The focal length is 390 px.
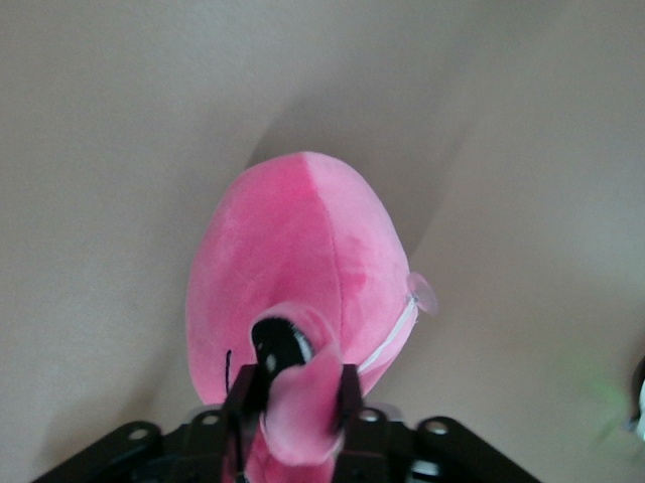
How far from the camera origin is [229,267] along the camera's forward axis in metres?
0.207

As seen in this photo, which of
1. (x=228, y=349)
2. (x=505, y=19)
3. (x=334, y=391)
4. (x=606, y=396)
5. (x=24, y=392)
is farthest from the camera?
(x=606, y=396)

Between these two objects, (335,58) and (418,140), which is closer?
(335,58)

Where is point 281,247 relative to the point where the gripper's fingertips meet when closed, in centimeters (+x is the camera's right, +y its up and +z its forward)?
(-1.0, 5.8, 2.8)

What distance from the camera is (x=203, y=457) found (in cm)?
9.3

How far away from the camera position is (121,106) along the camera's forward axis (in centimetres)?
26.2

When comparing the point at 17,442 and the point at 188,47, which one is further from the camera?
the point at 17,442

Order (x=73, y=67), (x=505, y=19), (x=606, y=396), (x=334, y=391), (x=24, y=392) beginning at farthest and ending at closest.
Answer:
(x=606, y=396)
(x=24, y=392)
(x=505, y=19)
(x=73, y=67)
(x=334, y=391)

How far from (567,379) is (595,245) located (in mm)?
161

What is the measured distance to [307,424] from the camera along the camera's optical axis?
5.38 inches

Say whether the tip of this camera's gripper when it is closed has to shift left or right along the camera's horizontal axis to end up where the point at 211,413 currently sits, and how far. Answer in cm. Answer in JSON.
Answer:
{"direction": "left", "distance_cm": 2.4}

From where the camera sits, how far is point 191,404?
1.180 ft

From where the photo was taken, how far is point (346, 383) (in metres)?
0.142

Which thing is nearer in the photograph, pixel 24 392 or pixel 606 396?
pixel 24 392

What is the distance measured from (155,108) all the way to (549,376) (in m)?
0.457

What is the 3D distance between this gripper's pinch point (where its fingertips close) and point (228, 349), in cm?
5.2

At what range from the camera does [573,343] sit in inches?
15.98

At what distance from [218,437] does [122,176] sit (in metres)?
0.231

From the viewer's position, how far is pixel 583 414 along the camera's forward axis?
44.8 cm

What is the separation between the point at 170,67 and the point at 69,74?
64mm

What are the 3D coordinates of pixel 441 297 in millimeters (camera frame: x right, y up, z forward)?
(108, -50, 360)

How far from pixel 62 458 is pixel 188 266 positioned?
9.13 inches

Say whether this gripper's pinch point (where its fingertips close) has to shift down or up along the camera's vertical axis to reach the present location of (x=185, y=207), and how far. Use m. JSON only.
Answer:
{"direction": "up", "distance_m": 0.086}

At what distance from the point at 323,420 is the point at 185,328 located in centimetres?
22.7

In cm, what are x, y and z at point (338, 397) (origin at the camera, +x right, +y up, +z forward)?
(0.5, -5.6, 14.0)

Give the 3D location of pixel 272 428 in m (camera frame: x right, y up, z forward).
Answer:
(-0.019, -0.068, 0.142)

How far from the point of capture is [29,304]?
0.993 ft
